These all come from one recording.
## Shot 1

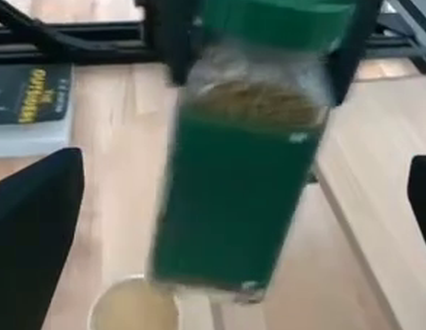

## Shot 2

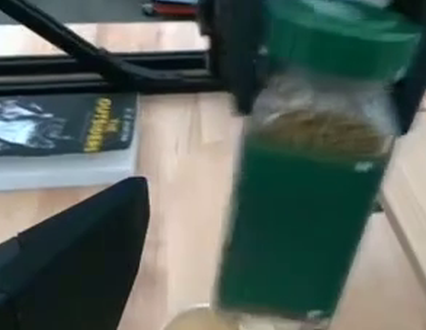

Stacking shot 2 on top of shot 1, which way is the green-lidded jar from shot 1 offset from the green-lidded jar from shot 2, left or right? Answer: Left
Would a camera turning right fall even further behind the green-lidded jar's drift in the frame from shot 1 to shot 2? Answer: No
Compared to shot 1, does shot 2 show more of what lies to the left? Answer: Yes
